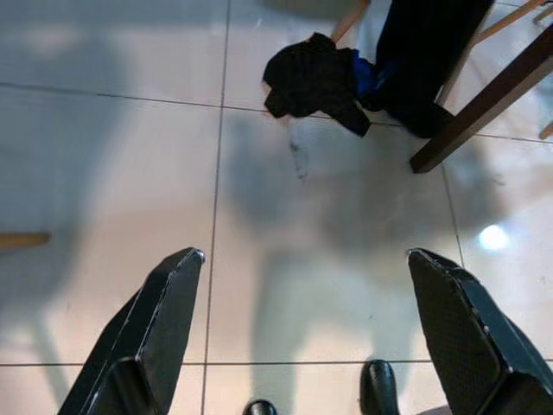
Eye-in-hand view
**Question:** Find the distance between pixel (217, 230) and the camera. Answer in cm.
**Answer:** 78.7 cm.

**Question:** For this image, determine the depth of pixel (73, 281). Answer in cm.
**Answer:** 69.3 cm.

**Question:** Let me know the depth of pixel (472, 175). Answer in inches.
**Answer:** 37.6 in.

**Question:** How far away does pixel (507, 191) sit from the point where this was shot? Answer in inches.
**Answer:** 37.6 in.

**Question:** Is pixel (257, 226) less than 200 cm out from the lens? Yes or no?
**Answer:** Yes.

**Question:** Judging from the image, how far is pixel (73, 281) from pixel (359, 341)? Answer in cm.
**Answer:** 58.7 cm.

